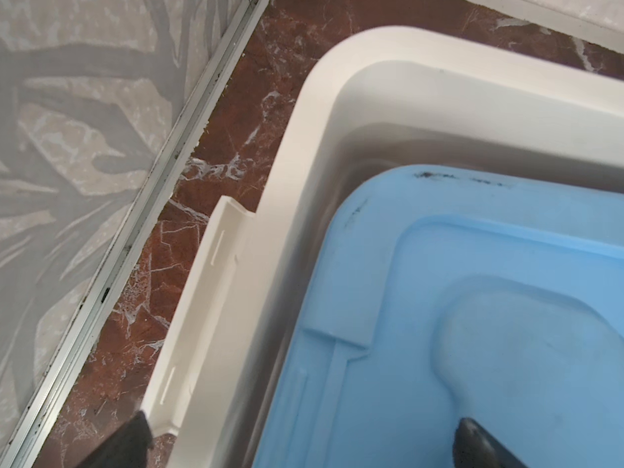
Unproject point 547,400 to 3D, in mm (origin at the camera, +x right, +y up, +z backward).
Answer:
(72, -48, -103)

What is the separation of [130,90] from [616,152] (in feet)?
1.108

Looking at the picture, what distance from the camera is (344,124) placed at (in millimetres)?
140

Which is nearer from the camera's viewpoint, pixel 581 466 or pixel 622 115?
pixel 581 466

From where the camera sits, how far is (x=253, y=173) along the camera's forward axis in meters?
0.301

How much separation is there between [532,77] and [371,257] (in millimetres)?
83

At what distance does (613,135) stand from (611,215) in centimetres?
2.9

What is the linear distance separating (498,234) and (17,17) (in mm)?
286

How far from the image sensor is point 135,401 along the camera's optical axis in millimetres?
266

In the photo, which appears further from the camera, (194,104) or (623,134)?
(194,104)

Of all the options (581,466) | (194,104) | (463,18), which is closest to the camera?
(581,466)

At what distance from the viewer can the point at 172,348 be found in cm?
13.6

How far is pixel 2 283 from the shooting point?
251 mm

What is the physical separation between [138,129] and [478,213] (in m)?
0.319

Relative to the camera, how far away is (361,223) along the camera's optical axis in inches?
4.61

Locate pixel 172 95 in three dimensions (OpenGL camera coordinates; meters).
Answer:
(-0.148, 0.135, -0.351)

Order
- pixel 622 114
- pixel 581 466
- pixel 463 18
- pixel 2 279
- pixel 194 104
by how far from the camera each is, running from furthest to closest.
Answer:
pixel 194 104, pixel 463 18, pixel 2 279, pixel 622 114, pixel 581 466

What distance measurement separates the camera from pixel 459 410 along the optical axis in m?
0.103

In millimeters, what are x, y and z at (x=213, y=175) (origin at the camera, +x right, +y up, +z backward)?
(-90, 49, -303)

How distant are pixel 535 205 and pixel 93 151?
1.048ft

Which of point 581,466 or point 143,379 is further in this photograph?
point 143,379

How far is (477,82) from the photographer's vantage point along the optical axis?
4.96 inches

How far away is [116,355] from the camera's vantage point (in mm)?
274
